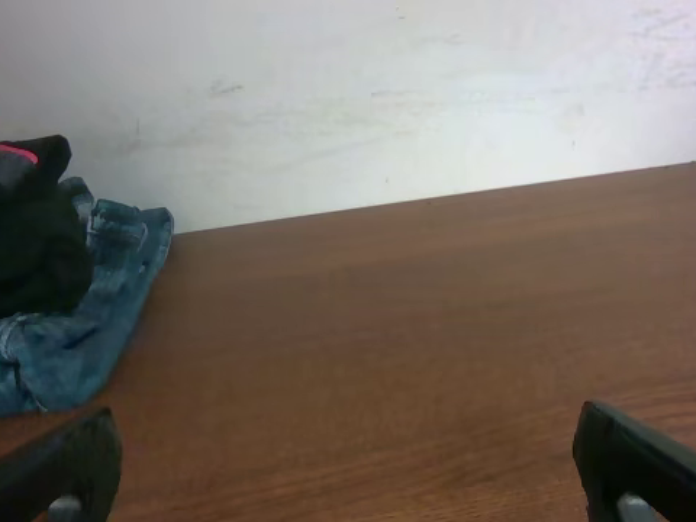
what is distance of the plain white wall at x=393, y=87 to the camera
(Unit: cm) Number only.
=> 57.7
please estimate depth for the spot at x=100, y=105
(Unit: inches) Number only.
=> 21.4
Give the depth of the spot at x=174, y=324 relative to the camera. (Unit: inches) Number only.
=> 17.7
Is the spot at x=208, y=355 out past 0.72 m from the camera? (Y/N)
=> N
